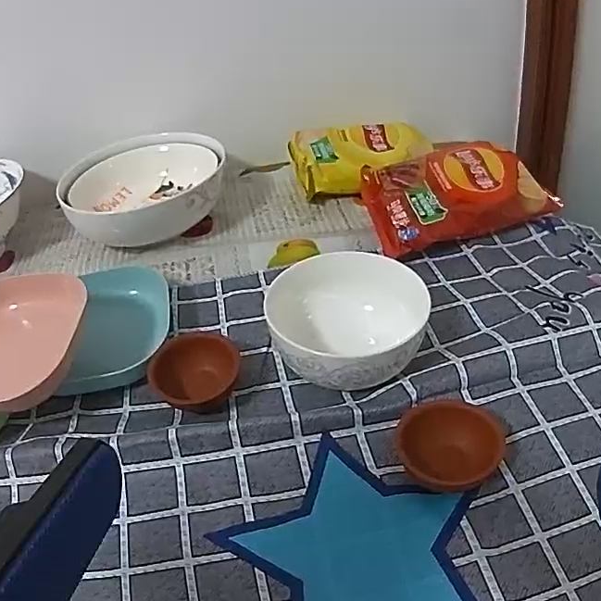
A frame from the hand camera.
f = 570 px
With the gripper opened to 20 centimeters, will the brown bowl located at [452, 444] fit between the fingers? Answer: yes
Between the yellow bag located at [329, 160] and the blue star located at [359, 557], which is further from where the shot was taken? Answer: the yellow bag
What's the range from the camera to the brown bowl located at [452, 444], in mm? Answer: 368 millimeters
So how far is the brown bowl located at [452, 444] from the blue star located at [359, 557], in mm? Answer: 99 millimeters
